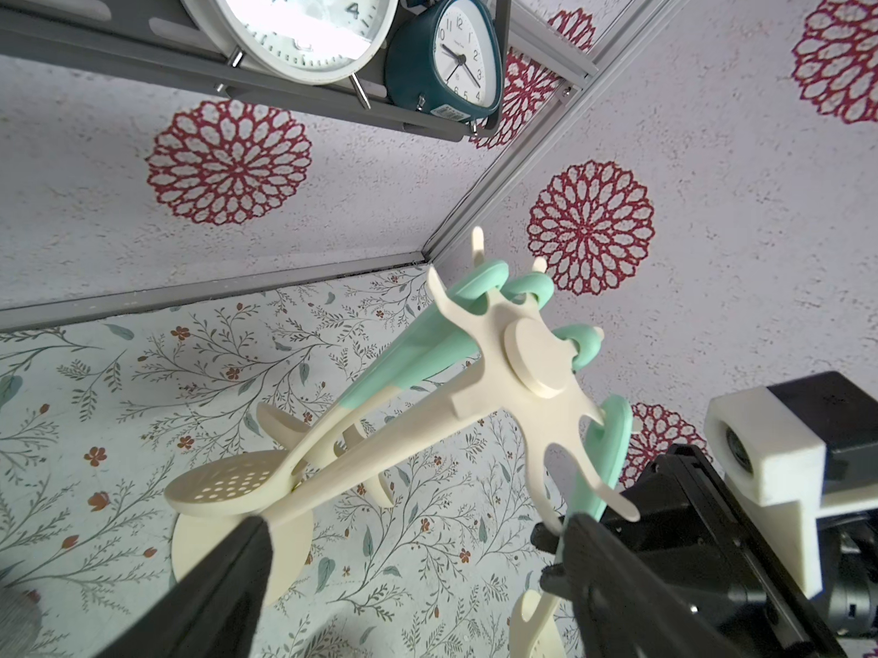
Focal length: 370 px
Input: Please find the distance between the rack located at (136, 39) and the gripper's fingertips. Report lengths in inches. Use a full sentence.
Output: The rack is located 8.9 inches from the end effector's fingertips.
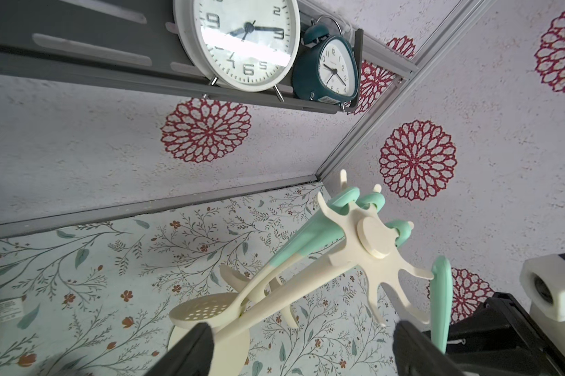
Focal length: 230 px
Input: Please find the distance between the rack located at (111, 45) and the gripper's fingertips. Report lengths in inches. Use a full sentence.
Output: The rack is located 9.4 inches from the end effector's fingertips.
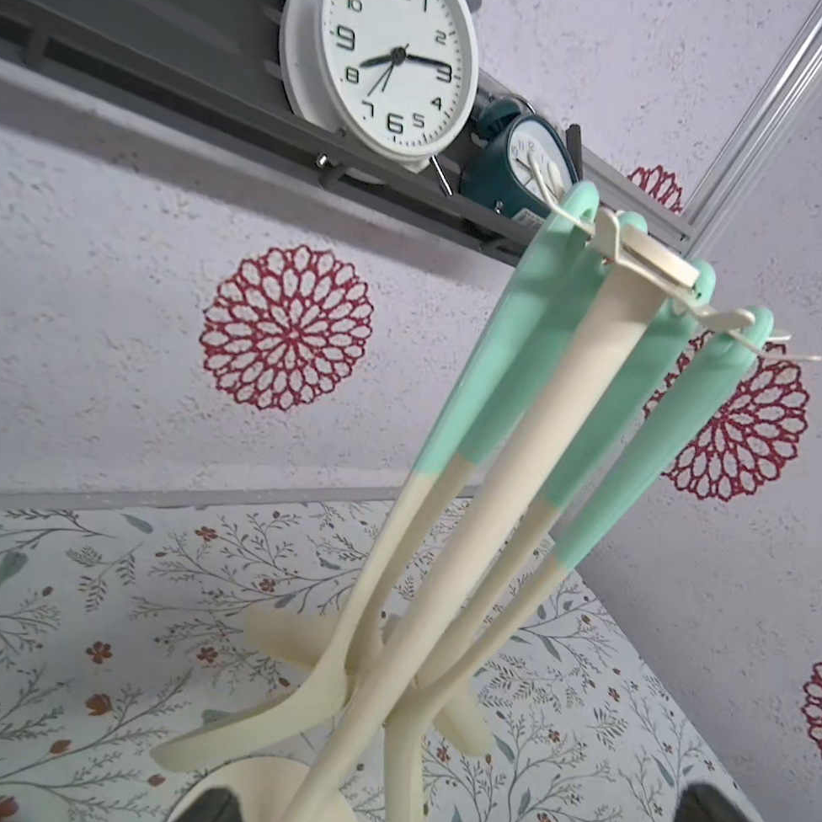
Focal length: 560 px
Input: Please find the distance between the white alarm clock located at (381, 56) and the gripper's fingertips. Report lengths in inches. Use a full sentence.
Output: The white alarm clock located at (381, 56) is located 14.2 inches from the end effector's fingertips.
